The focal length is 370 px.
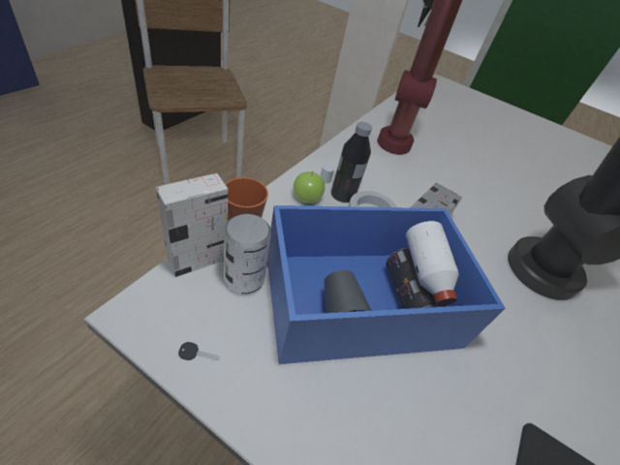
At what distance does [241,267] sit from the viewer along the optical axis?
1.731 feet

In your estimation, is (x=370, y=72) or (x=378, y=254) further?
(x=370, y=72)

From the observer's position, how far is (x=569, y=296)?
0.684 meters

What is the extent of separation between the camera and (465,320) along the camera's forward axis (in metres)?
0.506

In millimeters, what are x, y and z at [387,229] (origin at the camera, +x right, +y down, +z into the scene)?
(134, -6, 636)

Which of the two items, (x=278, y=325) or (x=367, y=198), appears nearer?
(x=278, y=325)

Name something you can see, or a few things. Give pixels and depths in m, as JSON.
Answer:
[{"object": "bottle", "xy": [433, 261], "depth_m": 0.533}, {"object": "can", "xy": [245, 253], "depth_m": 0.504}, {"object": "box", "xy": [194, 222], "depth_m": 0.521}]

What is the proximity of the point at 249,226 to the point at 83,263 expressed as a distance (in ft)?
4.335

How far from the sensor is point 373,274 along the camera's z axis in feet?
2.148

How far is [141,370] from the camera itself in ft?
1.578

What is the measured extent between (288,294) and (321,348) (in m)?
0.101

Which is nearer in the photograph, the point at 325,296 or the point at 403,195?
the point at 325,296

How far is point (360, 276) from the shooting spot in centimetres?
64.7

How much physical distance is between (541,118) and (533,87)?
78.0 centimetres

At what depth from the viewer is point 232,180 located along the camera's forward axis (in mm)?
631

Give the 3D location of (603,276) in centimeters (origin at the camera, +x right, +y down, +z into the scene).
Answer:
(61.4, 9.2, 76.5)

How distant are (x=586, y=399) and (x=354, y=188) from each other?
520 millimetres

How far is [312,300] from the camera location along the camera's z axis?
594 millimetres
